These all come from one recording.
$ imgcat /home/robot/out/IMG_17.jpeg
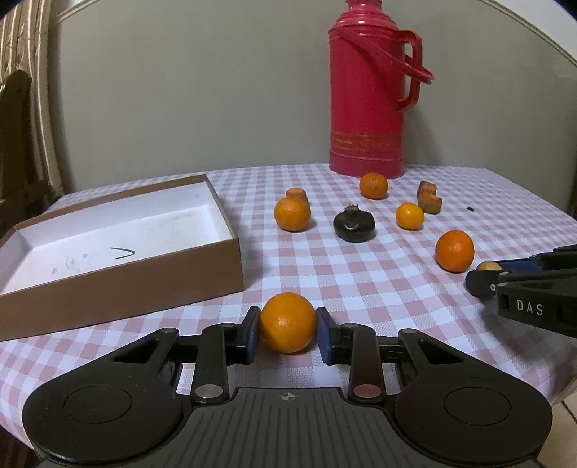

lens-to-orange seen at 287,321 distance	13.5 centimetres
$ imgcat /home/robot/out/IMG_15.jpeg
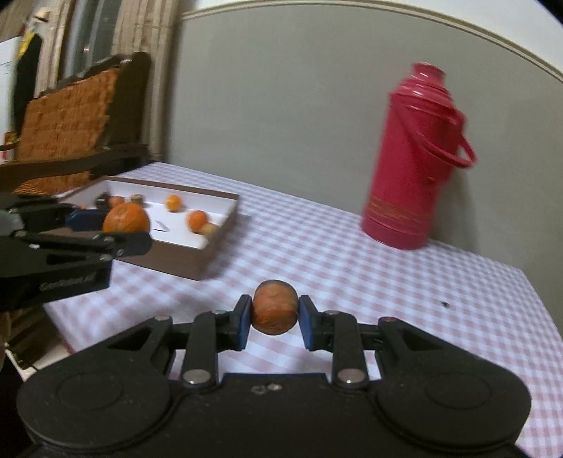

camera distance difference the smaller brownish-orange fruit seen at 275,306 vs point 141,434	9.8 centimetres
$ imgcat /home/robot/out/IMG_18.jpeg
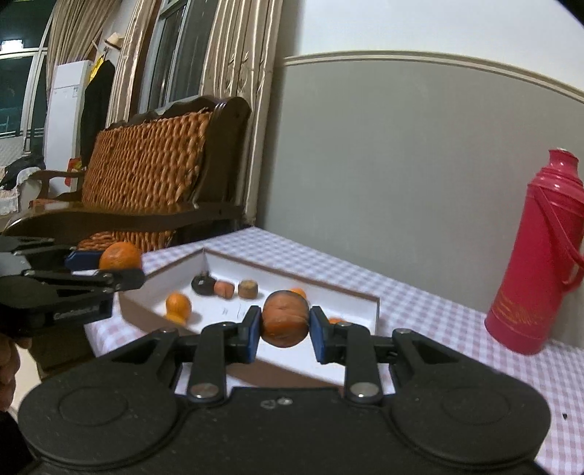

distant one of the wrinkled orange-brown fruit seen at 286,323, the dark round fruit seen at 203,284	the dark round fruit
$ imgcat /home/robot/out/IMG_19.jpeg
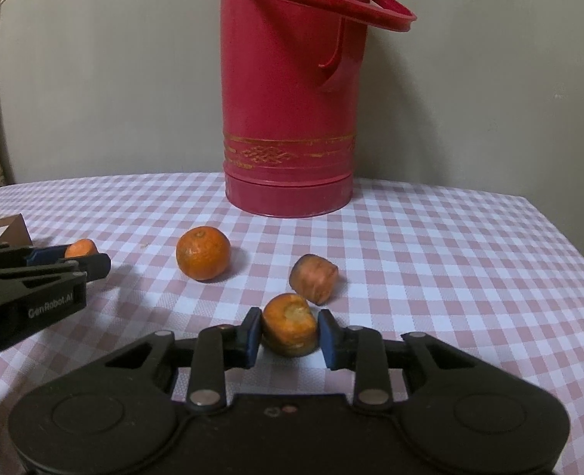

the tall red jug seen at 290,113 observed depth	24.1 centimetres
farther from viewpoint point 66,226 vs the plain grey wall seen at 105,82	the plain grey wall seen at 105,82
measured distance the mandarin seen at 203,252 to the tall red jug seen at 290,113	14.4 centimetres
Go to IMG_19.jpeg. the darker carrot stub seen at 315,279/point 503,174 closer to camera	the darker carrot stub seen at 315,279
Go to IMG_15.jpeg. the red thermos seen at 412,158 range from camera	40.7 centimetres
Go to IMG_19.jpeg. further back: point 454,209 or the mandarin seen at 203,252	point 454,209
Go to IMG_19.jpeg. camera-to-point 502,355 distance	14.4 centimetres
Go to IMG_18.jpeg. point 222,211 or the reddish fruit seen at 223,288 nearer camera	the reddish fruit seen at 223,288
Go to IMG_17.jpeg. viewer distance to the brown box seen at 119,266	15.8 centimetres
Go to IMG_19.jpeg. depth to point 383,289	20.4 centimetres
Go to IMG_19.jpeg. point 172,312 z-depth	18.2 centimetres
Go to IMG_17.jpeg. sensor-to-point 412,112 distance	53.9 centimetres
